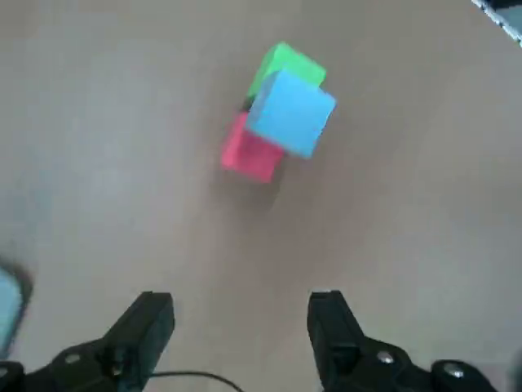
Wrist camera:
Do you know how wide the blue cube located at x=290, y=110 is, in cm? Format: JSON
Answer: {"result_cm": 7.3}
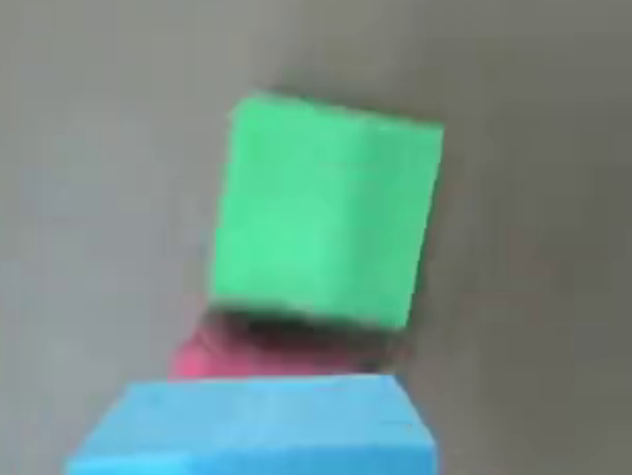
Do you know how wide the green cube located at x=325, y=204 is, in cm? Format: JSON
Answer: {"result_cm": 6.1}
